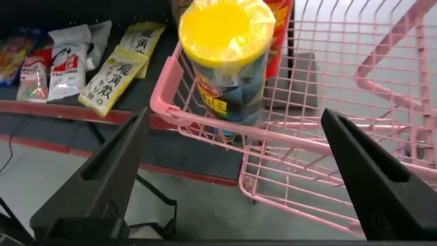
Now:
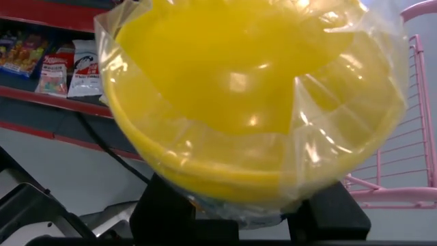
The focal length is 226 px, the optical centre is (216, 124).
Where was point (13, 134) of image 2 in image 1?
[37, 152]
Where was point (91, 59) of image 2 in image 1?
[68, 52]
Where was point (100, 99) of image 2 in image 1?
[80, 98]
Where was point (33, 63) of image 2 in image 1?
[14, 67]
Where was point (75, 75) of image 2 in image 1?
[52, 73]
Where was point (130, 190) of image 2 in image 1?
[148, 206]
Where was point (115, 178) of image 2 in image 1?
[132, 192]
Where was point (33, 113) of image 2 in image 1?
[49, 128]
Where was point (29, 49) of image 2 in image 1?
[12, 53]
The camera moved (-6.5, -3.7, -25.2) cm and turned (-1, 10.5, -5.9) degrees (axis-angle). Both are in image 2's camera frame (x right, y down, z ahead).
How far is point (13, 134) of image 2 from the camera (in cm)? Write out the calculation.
Same point in image 1: (37, 152)
Lens distortion: small
With the camera's turn undone = (37, 152) rotated by (1, -10.5, 5.9) degrees = (-45, 129)
Shift in x = -45 - 13 = -58 px
Pixels from centre = -45 - 216 = -261 px
Depth = (focal length * move right - pixels from centre * move ahead) / shift = (226 * (-6.5) - (-261) * (-25.2)) / (-58) = (-1469 - 6577.2) / (-58) = -8046.2 / (-58) = 138.7 cm
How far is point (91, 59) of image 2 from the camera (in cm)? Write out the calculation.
Same point in image 1: (68, 52)
Lens distortion: small
With the camera's turn undone = (68, 52) rotated by (1, -10.5, 5.9) degrees = (9, 17)
Shift in x = 9 - 91 = -82 px
Pixels from centre = 9 - 216 = -207 px
Depth = (focal length * move right - pixels from centre * move ahead) / shift = (226 * (-6.5) - (-207) * (-25.2)) / (-82) = (-1469 - 5216.4) / (-82) = -6685.4 / (-82) = 81.5 cm
